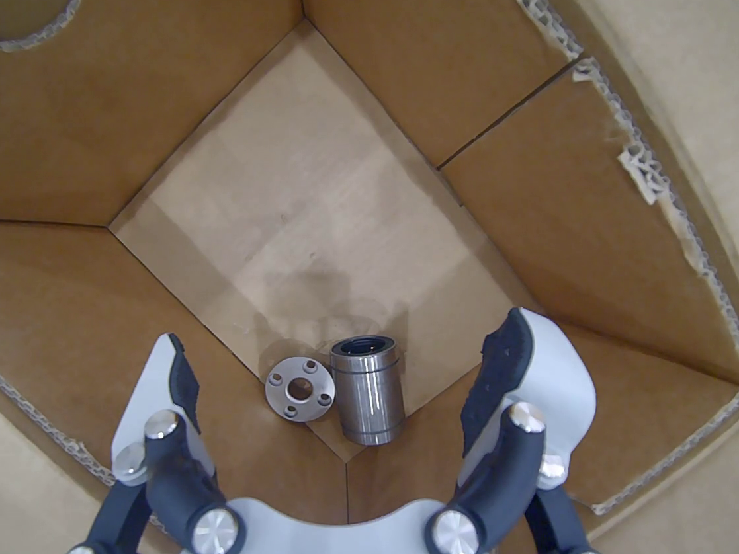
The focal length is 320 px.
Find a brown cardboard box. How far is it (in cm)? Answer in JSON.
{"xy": [104, 148], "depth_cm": 18.0}
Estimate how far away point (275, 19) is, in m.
0.192
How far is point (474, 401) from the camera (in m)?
0.096
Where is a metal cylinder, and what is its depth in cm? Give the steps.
Location: (366, 364)
Edge pixels: (362, 336), (373, 445)
Span in the image = √((373 - 362)² + (445 - 336)²) = 110 px
Real span ≈ 8.2 cm
Depth = focal length × real span / span in the image = 320 × 8.2 / 110 = 23.9 cm
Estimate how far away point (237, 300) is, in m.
0.258
